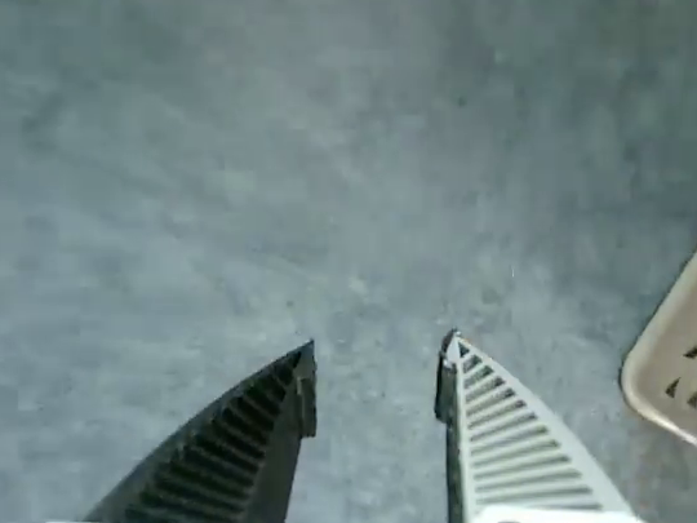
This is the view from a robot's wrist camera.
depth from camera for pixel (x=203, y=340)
Approximately 0.25 m.
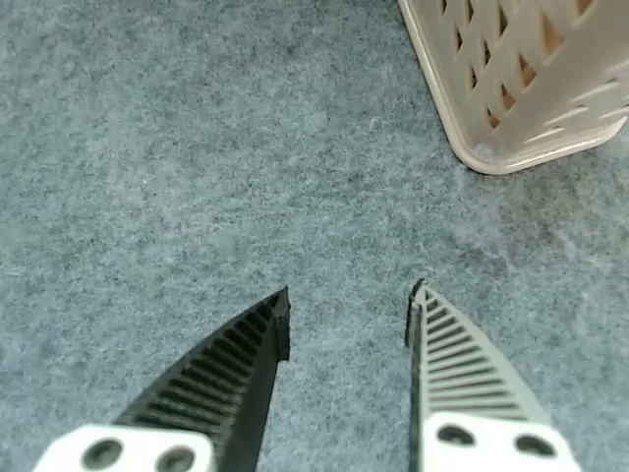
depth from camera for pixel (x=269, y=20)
Approximately 0.20 m.
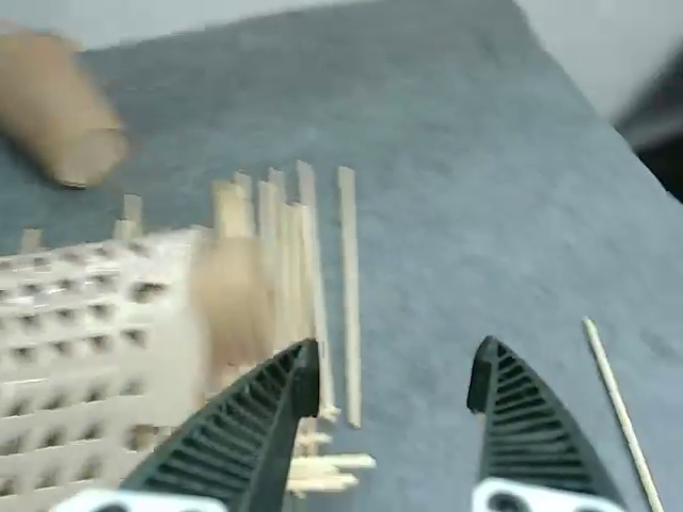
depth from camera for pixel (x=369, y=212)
Approximately 0.36 m.
